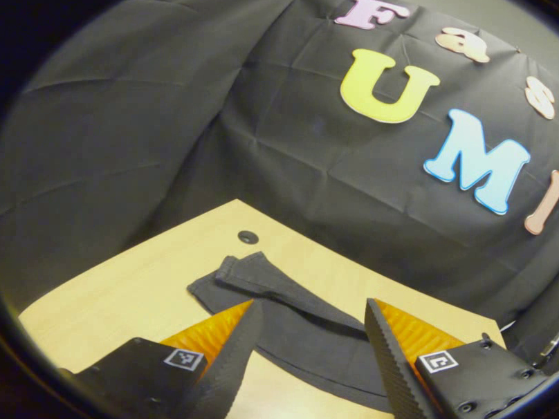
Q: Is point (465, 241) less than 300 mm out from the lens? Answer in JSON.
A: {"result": false}
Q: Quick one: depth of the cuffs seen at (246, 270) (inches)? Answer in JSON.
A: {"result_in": 20.4}
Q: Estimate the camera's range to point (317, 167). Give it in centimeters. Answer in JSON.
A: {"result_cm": 88.0}
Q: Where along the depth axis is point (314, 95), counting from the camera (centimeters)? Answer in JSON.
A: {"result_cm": 80.4}
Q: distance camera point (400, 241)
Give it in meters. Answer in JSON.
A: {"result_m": 0.786}
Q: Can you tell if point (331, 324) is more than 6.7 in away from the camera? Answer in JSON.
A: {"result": true}
